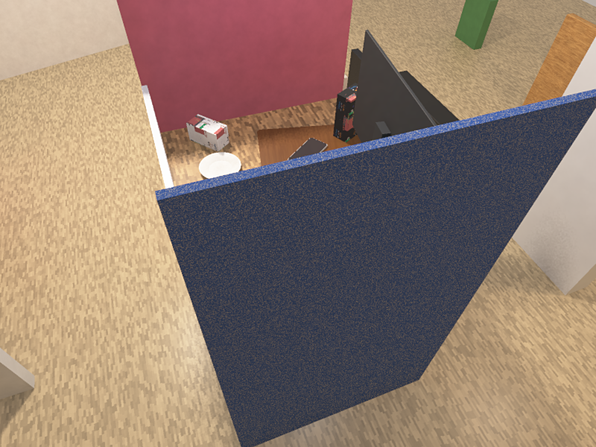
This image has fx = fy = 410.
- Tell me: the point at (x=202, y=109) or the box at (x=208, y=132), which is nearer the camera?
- The box at (x=208, y=132)
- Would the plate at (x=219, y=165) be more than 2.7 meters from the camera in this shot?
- No
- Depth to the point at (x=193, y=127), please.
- 1.47 meters
